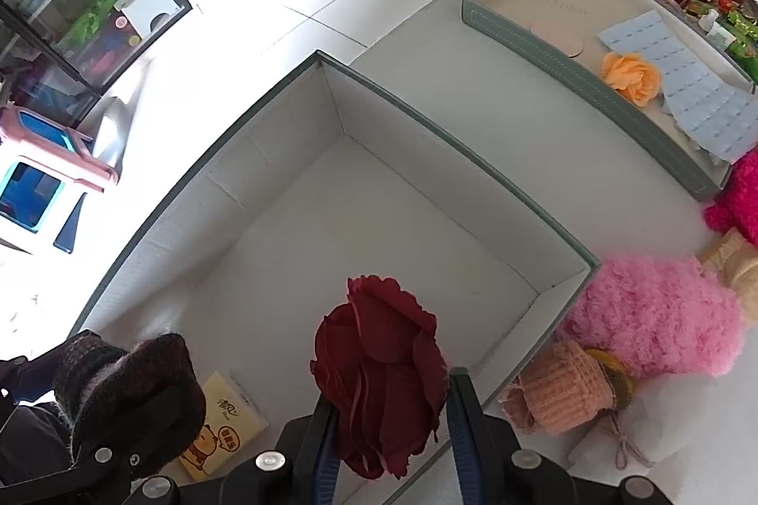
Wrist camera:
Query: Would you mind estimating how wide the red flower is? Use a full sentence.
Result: A grasp on the red flower requires a jaw opening of about 3.6 cm.
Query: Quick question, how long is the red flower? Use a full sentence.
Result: The true length of the red flower, not its pixel size, is 5.9 cm.
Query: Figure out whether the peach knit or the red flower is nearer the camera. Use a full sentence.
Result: Comparing the red flower and the peach knit, the smaller distance from the camera belongs to the red flower.
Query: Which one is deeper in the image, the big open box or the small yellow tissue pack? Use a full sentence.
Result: For the small yellow tissue pack versus the big open box, the deeper object is the big open box.
